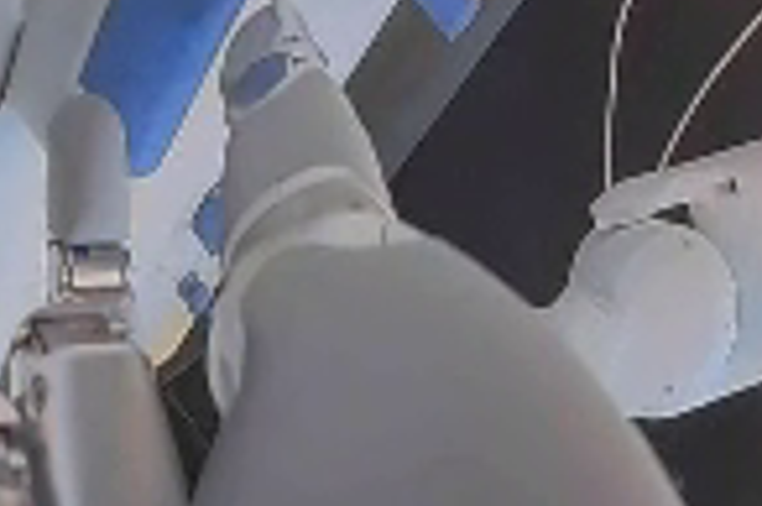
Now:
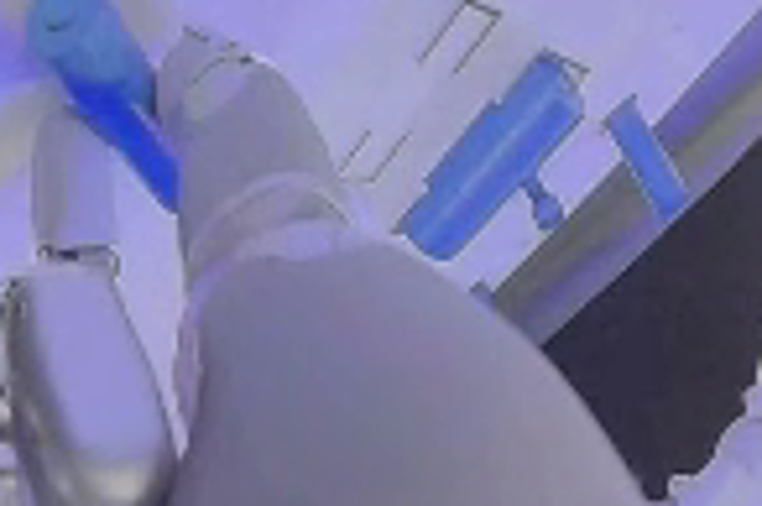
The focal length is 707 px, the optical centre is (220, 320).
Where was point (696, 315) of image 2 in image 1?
[531, 125]
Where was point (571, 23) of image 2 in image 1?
out of view
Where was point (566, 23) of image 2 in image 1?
out of view
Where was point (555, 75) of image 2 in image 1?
out of view
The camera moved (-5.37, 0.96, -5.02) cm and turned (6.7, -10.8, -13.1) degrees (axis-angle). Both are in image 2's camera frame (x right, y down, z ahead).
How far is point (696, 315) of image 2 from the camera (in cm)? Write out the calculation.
Same point in image 1: (531, 125)
Lens distortion: too large to triangulate
Estimated depth: about 68.8 cm
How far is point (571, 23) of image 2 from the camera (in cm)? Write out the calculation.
Same point in image 1: out of view, so can't triangulate
Estimated depth: about 20.6 cm
